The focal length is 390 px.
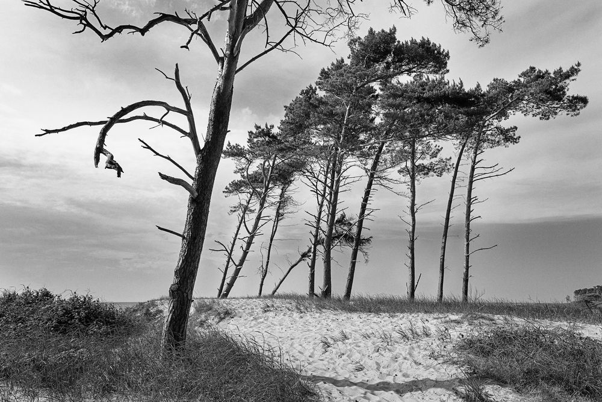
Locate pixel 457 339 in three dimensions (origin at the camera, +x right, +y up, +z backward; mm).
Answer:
(3079, -2707, -7562)

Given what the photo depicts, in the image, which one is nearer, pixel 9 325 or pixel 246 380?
pixel 246 380

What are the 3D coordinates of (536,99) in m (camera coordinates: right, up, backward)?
(10.27, 4.41, -16.78)

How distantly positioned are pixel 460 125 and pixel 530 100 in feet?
11.8

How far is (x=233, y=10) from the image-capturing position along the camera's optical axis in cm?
659

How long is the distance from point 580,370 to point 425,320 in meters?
3.39

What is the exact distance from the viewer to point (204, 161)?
6.29 meters

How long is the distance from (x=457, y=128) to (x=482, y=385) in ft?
41.4

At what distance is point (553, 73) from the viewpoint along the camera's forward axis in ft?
54.1

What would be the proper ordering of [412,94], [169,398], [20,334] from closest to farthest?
1. [169,398]
2. [20,334]
3. [412,94]

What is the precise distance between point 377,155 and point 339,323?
9034 mm

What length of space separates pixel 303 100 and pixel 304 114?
75 centimetres

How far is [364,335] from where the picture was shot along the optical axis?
27.3 ft

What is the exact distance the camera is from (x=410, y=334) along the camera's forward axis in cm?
812

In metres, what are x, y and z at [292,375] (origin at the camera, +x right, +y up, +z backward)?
(-0.12, -2.50, -5.54)

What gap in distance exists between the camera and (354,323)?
963cm

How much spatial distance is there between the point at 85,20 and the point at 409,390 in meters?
7.19

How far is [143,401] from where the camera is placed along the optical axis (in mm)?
4742

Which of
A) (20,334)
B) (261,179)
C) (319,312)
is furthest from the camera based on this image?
(261,179)

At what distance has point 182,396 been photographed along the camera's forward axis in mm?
4816

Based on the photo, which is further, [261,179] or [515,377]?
[261,179]

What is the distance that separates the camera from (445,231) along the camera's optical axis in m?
17.4

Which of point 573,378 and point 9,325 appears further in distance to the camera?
point 9,325
